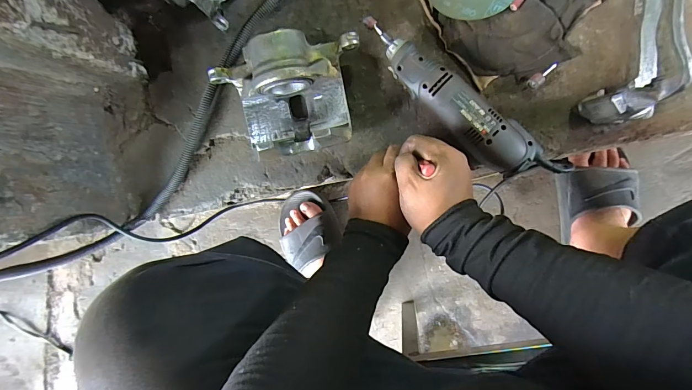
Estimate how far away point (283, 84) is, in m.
0.363
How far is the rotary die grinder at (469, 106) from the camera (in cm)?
39.7
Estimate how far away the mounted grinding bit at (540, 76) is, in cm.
39.9
